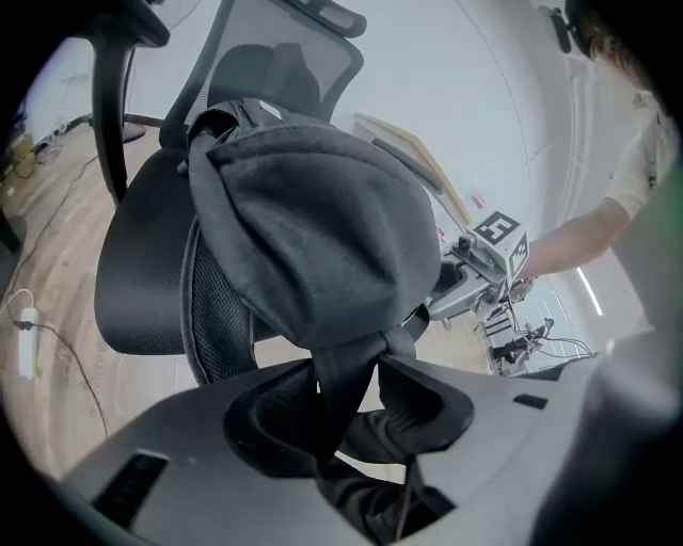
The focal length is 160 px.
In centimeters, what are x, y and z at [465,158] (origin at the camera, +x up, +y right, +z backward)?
(125.8, 129.2, -124.5)

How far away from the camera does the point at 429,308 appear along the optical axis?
0.187 metres

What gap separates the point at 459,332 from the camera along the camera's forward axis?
1.915m

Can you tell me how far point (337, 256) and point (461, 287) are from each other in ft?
0.632

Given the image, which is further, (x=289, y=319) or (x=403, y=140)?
(x=403, y=140)

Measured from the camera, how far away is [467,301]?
0.182 m

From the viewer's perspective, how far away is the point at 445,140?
1105 mm

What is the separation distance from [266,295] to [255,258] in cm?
2.0

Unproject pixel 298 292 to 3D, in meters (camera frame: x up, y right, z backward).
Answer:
(-0.009, -0.023, -0.080)

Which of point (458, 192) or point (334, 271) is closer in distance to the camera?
point (334, 271)

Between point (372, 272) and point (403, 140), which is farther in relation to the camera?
point (403, 140)

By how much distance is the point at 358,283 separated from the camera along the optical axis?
87 mm

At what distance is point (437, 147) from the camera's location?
117.8cm

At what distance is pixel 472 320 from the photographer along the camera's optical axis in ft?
8.883

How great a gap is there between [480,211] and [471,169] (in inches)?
21.00

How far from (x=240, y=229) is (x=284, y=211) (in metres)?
0.025

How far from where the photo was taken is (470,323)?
248.7 centimetres

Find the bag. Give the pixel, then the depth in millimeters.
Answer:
[319,224], 82 millimeters
